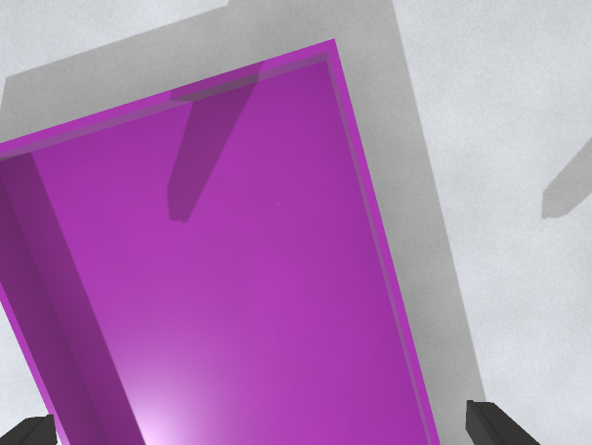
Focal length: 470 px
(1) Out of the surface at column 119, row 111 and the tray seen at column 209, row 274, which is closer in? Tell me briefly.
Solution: The surface at column 119, row 111, it seems.
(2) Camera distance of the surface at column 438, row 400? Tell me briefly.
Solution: It's roughly 0.161 meters from the lens.
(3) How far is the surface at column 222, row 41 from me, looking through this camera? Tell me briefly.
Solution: About 0.141 meters from the camera.
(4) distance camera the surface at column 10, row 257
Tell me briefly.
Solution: It's about 0.143 meters away.
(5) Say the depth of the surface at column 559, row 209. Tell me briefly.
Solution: Estimated at 0.147 meters.
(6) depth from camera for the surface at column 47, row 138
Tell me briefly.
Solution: Estimated at 0.128 meters.
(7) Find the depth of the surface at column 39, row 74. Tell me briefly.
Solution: Approximately 0.145 meters.
